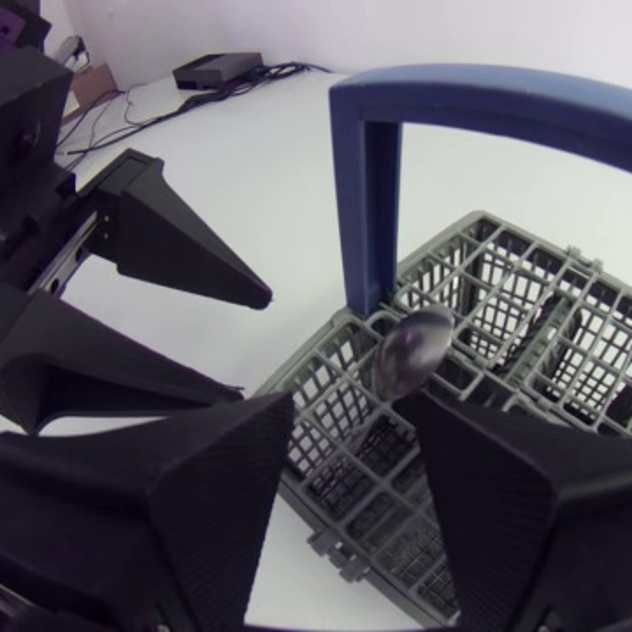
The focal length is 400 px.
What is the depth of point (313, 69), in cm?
74.4
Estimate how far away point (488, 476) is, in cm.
7.4
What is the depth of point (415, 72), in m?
0.073
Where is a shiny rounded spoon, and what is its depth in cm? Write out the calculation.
Location: (411, 343)
Edges: (379, 396), (442, 307)
Span in the image = sqrt((442 - 379)^2 + (396 - 307)^2) = 109 px
Physical span: about 4.0 cm
Depth = focal length * physical span / span in the image = 400 * 4.0 / 109 = 14.7 cm
